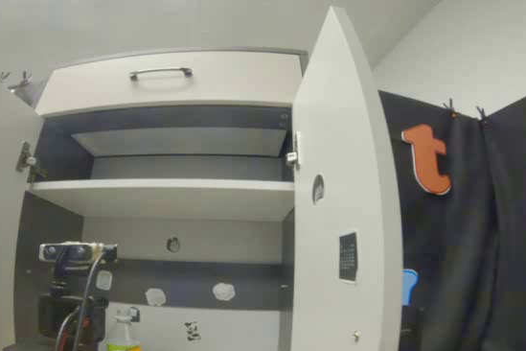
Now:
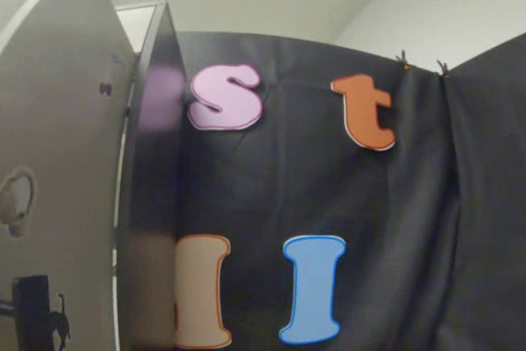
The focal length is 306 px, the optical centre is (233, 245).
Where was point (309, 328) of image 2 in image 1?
hidden
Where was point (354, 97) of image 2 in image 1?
[419, 146]
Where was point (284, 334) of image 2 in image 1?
out of view
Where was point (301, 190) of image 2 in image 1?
hidden
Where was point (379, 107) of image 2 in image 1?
[438, 155]
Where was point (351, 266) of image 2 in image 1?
[420, 294]
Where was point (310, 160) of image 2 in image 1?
hidden
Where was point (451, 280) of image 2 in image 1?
[492, 301]
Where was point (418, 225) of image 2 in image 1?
[469, 257]
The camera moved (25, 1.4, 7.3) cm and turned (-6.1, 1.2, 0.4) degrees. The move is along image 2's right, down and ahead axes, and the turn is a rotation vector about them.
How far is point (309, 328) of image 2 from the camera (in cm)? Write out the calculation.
In image 1: hidden, so can't triangulate
Estimated depth: about 74.9 cm
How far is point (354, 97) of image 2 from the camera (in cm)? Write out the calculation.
In image 1: (419, 146)
Lens distortion: too large to triangulate
Estimated depth: about 72.5 cm
